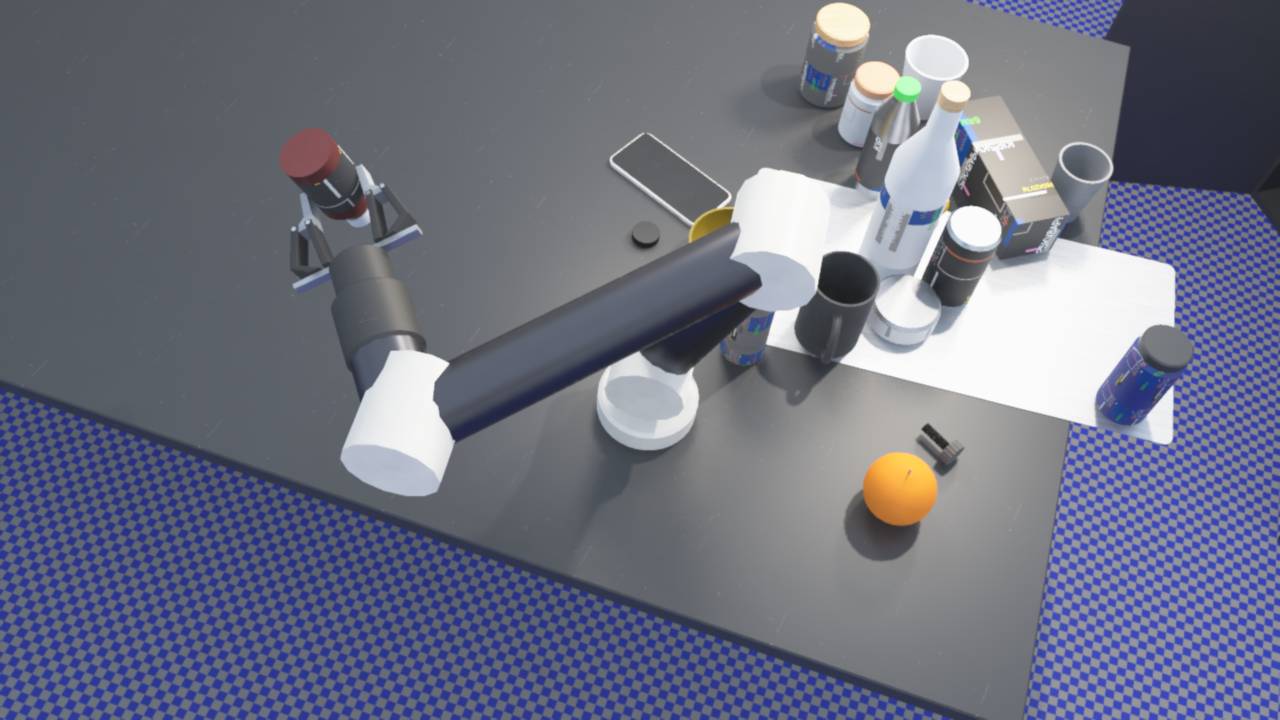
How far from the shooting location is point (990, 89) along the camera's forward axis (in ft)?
5.608

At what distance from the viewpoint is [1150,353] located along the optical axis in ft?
4.331

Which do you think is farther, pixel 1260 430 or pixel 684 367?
pixel 1260 430

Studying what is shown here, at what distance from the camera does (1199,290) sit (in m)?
2.380

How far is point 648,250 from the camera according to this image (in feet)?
4.966

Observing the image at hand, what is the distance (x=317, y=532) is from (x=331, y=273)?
3.191 ft

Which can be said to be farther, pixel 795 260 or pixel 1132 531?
pixel 1132 531

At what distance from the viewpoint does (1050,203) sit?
1505mm

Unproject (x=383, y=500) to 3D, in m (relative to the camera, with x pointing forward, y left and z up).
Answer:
(1.307, 0.275, -0.151)

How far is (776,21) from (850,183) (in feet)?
1.016

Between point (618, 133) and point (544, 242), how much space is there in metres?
0.208

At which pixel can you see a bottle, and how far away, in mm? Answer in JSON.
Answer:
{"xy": [325, 175], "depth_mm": 1119}

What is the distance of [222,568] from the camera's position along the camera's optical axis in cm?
193.3

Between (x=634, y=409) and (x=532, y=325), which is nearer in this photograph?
(x=532, y=325)

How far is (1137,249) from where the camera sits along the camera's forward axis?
242.4 centimetres

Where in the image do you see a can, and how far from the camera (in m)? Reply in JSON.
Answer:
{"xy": [962, 254], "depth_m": 1.409}

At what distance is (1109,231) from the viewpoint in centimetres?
244.4

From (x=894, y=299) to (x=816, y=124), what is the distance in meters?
0.321

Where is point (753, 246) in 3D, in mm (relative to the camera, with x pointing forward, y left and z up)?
(1047, -98, 98)
